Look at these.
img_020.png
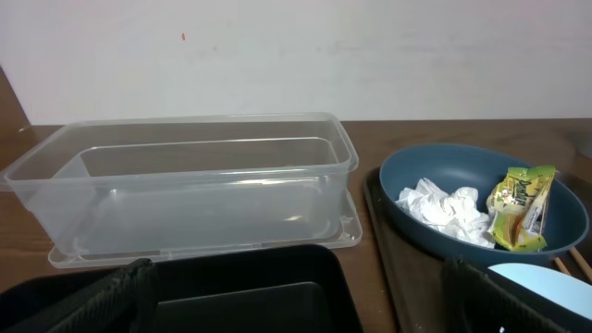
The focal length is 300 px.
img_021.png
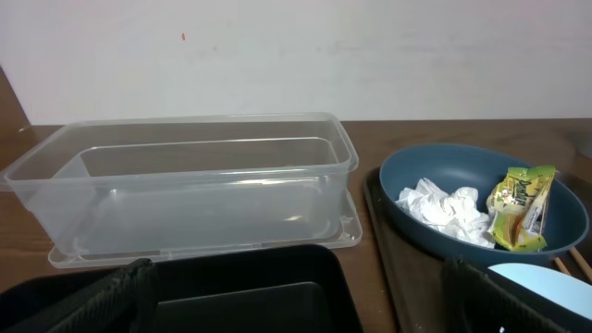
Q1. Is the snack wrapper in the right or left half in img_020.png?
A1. right

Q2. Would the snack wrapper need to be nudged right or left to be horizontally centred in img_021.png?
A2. left

